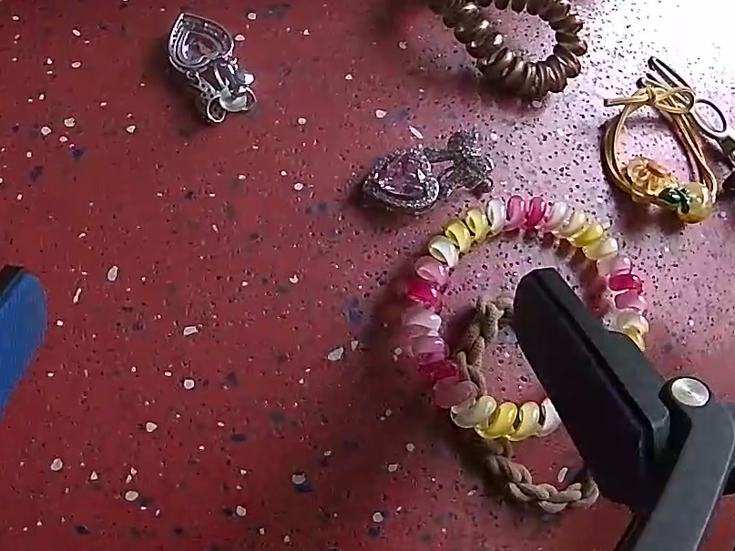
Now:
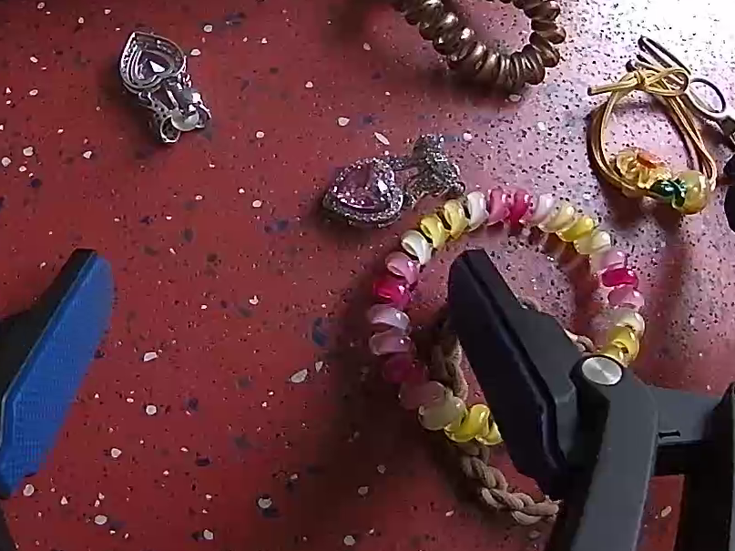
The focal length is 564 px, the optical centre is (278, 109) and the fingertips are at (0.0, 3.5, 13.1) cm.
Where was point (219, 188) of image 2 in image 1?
[261, 169]
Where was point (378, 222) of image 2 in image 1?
[415, 209]
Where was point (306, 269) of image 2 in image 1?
[344, 251]
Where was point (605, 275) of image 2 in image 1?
[611, 279]
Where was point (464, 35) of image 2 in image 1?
[496, 41]
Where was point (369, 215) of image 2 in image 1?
[407, 202]
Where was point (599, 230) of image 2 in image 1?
[608, 236]
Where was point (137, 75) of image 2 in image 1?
[184, 55]
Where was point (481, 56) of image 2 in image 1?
[509, 62]
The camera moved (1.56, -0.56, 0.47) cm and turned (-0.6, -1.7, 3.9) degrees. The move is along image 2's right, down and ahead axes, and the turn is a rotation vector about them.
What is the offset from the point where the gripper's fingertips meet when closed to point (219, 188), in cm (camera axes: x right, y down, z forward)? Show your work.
Match in image 1: (261, 169)
Lens distortion: small
Without the rotation = (261, 169) rotated by (0.6, 1.7, -3.9) degrees = (282, 163)
Parallax in x = 282 - 219 = 63 px
Pixels from centre = 282 - 278 = 4 px
Depth = (focal length * move right - pixels from centre * move ahead) / parallax = (564 * 1.56 - 4 * 0.47) / 63 = (879.84 - 1.88) / 63 = 877.96 / 63 = 13.9 cm
Right of the camera = (x - centre x) * depth / focal length = (219 - 278) * 13.9 / 564 = -1.5 cm
Down from the camera = (y - centre y) * depth / focal length = (188 - 109) * 13.9 / 564 = 1.9 cm
From the fingertips = (right, down, depth) - fingertips = (-1.5, 1.9, 13.9) - (0.0, 3.5, 13.1) = (-1.5, -1.6, 0.8) cm
Between the fingers? maybe
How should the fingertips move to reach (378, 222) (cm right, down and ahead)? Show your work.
Match in image 1: (415, 209)
Lens distortion: small
Without the rotation = (415, 209) rotated by (0.6, 1.7, -3.9) degrees = (439, 194)
Parallax in x = 439 - 378 = 61 px
Pixels from centre = 439 - 278 = 161 px
Depth = (focal length * move right - pixels from centre * move ahead) / parallax = (564 * 1.56 - 161 * 0.47) / 61 = (879.84 - 75.67) / 61 = 804.17 / 61 = 13.2 cm
Right of the camera = (x - centre x) * depth / focal length = (378 - 278) * 13.2 / 564 = 2.3 cm
Down from the camera = (y - centre y) * depth / focal length = (222 - 109) * 13.2 / 564 = 2.6 cm
From the fingertips = (right, down, depth) - fingertips = (2.3, 2.6, 13.2) - (0.0, 3.5, 13.1) = (2.3, -0.9, 0.1) cm
Between the fingers? maybe
